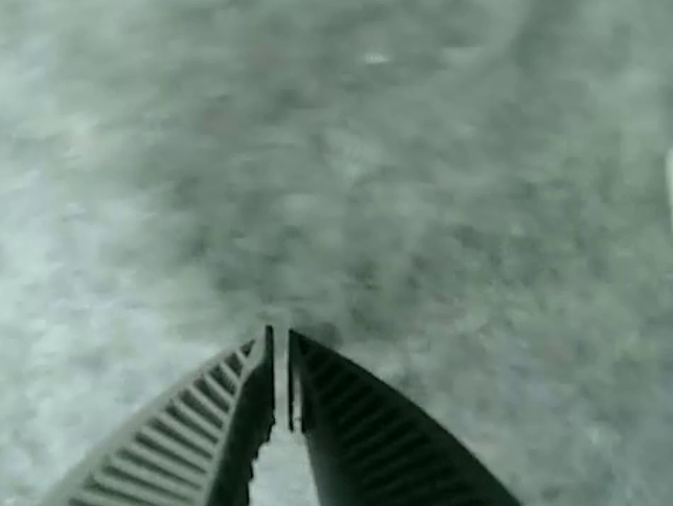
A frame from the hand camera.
<question>Give the depth of pixel 343,441 relative to the camera. [cm]</question>
<answer>9.7</answer>
<question>Depth to pixel 383,200, please. [cm]</question>
<answer>11.4</answer>
<question>From where this photo was taken, how far away is pixel 380,149 in cm?</question>
<answer>11.1</answer>
<question>Please report the distance between the lens and pixel 295,3. [cm]</question>
<answer>10.3</answer>
<question>For this image, determine the depth of pixel 486,329. [cm]</question>
<answer>12.3</answer>
<question>Compute the depth of pixel 234,33 in camera coordinates. [cm]</question>
<answer>10.5</answer>
<question>From the camera, how far is pixel 567,71 in cm?</question>
<answer>10.7</answer>
